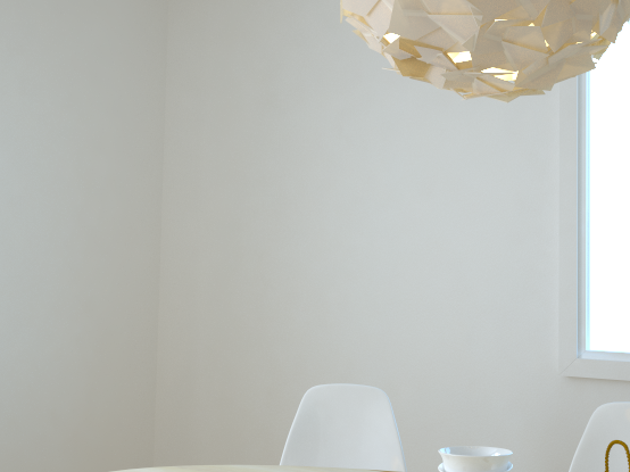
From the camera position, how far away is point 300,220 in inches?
166

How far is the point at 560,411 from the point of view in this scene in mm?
3598

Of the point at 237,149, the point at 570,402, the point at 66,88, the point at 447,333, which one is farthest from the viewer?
the point at 237,149

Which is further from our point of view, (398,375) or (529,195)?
(398,375)

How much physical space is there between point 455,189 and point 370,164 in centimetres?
39

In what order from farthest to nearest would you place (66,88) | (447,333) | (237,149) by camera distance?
(237,149) → (66,88) → (447,333)

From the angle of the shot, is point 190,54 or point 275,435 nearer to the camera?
point 275,435

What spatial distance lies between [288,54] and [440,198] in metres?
0.96

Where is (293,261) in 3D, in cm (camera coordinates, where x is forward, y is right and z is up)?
(422, -9, -10)

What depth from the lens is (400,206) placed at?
3.97 meters

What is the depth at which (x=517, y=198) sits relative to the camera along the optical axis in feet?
12.2

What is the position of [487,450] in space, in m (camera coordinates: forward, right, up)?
(2.15, 0.36, -0.45)

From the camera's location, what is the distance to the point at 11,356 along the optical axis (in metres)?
3.88

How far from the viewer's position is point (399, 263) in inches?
156

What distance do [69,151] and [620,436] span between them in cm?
244

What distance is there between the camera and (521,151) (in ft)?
12.2

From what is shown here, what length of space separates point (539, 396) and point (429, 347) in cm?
46

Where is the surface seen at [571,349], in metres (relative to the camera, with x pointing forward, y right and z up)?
(3.54, 0.90, -0.40)

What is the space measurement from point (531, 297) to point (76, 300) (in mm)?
1838

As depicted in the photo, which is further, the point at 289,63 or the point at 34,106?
the point at 289,63

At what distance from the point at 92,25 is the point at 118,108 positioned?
14.7 inches

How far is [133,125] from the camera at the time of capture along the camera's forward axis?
4.45 meters

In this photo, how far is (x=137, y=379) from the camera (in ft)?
14.7
